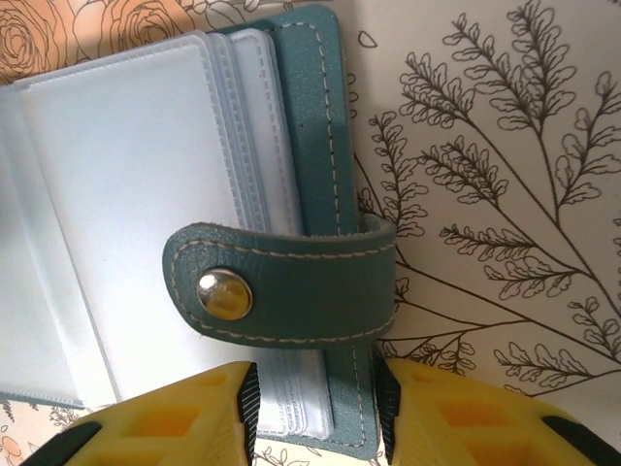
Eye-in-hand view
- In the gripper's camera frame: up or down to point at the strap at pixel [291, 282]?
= up
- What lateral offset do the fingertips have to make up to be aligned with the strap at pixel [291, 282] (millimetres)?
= left by 5
